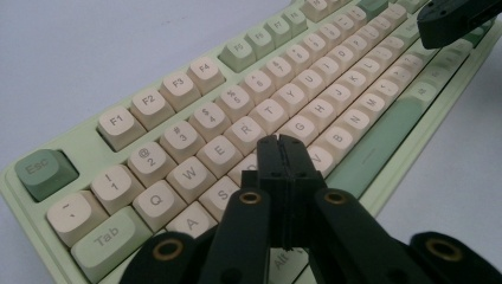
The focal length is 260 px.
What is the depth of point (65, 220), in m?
0.105
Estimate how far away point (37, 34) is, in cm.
22.0
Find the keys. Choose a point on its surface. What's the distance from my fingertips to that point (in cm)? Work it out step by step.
Where the fingertips would meet: pixel (273, 159), depth ≈ 11.4 cm
Keys: pixel (245, 127), depth ≈ 14.0 cm
Ahead = object depth - fingertip depth = 14.0 - 11.4 = 2.6 cm
Right of the fingertips ≈ -1.3 cm
Down from the fingertips ≈ -1.6 cm
Total distance = √(ahead² + right² + down²) = √(2.6² + (-1.3)² + (-1.6)²) = 3.3 cm
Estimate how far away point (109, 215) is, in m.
0.116
